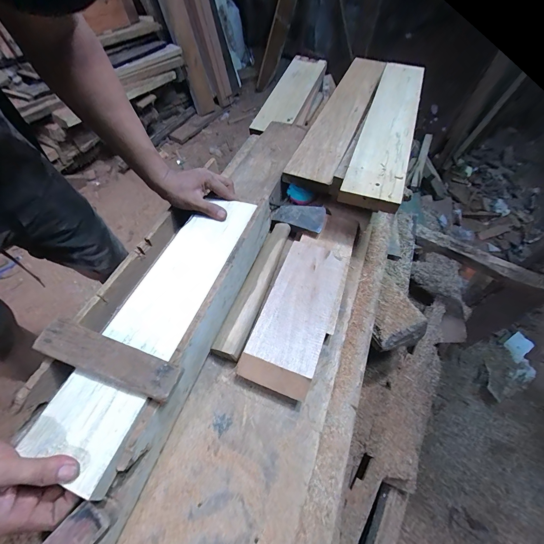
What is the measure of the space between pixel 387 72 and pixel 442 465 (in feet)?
4.731

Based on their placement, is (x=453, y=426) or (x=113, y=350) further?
(x=453, y=426)

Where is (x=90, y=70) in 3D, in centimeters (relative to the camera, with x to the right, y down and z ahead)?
(-25.7, -28.5, 40.9)

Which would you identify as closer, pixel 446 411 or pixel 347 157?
pixel 347 157

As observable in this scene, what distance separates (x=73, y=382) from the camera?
34.8 centimetres

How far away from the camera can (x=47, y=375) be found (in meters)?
0.367

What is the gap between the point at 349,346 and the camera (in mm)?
504

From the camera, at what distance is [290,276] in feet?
1.644

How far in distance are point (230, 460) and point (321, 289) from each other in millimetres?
281

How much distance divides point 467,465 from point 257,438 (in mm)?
1197

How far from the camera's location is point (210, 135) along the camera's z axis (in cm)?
189.8

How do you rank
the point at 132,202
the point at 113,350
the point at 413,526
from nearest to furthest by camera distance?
the point at 113,350 → the point at 413,526 → the point at 132,202

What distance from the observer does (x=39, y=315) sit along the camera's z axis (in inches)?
46.72

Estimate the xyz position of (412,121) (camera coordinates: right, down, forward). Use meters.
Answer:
(0.338, -0.361, 0.695)

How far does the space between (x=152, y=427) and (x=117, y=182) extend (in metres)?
1.606

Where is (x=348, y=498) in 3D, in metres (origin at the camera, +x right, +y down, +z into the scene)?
(0.198, 0.588, 0.748)

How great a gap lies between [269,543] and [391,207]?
0.506m

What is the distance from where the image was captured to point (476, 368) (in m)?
1.340

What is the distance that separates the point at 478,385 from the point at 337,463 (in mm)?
1261

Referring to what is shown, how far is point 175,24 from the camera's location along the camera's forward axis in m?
1.680

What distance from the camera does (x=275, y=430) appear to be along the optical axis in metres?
0.408

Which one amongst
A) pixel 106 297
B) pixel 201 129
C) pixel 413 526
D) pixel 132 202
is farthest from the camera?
pixel 201 129

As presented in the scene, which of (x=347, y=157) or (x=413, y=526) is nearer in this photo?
(x=347, y=157)
